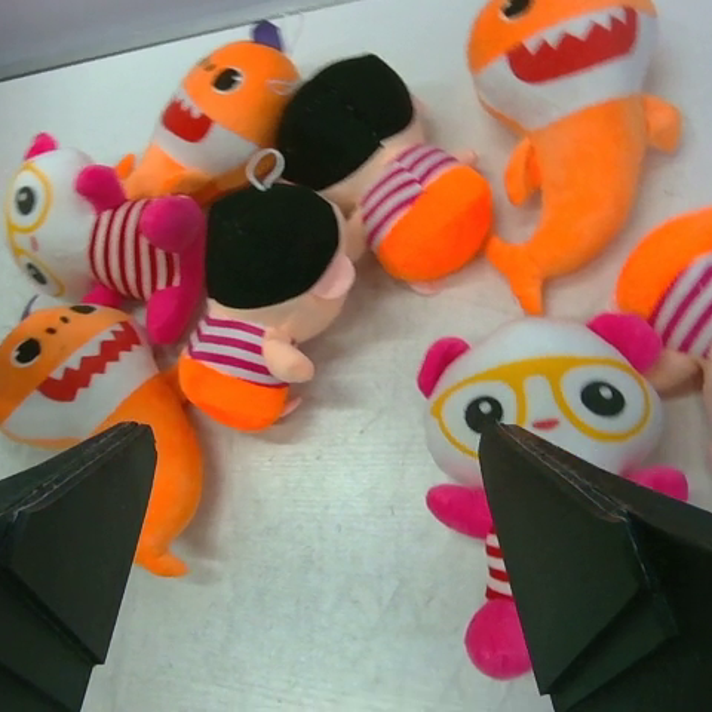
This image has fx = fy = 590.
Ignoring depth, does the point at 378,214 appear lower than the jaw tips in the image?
No.
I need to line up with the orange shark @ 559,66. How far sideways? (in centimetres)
For the fingers to line up with the orange shark @ 559,66, the hand should shift 15.2 cm right.
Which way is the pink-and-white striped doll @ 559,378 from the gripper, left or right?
Measured against the claw, the pink-and-white striped doll @ 559,378 lies right.
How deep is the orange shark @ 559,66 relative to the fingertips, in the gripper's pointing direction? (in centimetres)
The approach depth from the fingertips to the orange shark @ 559,66 is about 28.3 cm.
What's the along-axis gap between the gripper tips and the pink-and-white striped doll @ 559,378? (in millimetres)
Measured along the approach axis, the fingertips are short of the pink-and-white striped doll @ 559,378 by 100 mm.
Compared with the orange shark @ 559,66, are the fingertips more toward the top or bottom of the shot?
The fingertips are nearer the bottom of the shot than the orange shark @ 559,66.
